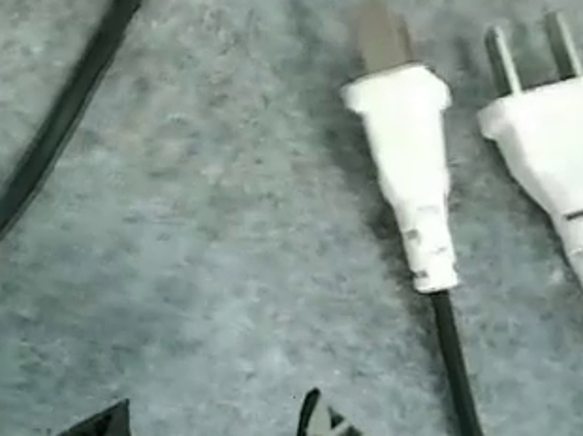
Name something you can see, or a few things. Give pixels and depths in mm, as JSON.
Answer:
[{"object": "slim plug", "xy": [403, 140], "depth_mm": 157}, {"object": "broad plug", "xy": [555, 147], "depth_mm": 164}]

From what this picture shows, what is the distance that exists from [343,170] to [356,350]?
1.39 inches

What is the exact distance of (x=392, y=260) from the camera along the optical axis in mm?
167

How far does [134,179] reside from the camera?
0.165 meters

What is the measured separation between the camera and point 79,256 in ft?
0.523

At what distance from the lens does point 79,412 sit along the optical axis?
151 millimetres

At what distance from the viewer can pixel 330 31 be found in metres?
0.178

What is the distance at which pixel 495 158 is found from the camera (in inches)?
6.90

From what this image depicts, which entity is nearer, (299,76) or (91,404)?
(91,404)

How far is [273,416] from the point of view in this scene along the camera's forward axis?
0.156 metres

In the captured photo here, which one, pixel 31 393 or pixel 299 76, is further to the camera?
pixel 299 76

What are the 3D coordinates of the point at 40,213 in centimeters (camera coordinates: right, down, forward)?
(-4.8, -0.1, 16.1)

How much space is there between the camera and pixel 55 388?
0.152m

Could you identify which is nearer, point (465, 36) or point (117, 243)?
point (117, 243)

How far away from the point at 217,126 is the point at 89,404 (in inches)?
2.35

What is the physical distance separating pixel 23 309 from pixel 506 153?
0.097 m

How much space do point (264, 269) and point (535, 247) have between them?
52 mm

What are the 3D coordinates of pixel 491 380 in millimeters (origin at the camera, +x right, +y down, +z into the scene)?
(37, 31, 163)
